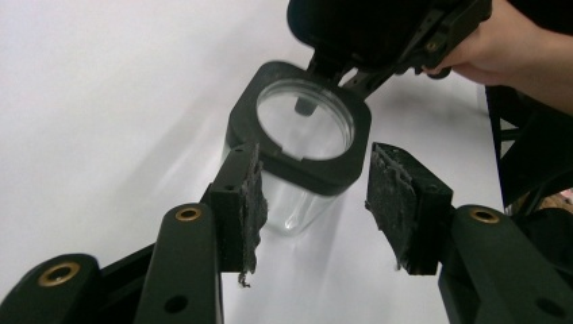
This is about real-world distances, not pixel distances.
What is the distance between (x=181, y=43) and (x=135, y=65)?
0.172 feet

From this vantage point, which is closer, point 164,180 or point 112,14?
point 164,180

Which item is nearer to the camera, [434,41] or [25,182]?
[25,182]

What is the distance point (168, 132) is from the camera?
0.225 meters

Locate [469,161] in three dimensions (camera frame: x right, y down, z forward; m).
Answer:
(0.195, -0.001, 0.311)

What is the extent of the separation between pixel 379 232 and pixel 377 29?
0.148m

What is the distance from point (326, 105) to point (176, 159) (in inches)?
4.53

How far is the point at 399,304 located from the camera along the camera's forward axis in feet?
0.667

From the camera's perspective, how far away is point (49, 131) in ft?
0.654

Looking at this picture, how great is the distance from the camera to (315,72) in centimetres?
18.6

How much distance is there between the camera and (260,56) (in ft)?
1.007

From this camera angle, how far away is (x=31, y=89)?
0.697ft

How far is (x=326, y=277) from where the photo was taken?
19.9 centimetres

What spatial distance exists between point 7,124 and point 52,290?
0.207m

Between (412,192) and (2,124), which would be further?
(2,124)

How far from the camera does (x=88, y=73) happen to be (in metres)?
0.234

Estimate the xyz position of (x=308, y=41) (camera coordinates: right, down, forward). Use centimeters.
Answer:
(1.3, -7.4, 17.9)

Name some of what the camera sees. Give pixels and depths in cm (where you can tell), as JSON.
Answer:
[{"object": "lid", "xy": [350, 26], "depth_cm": 16.8}, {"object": "jar", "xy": [297, 135]}]
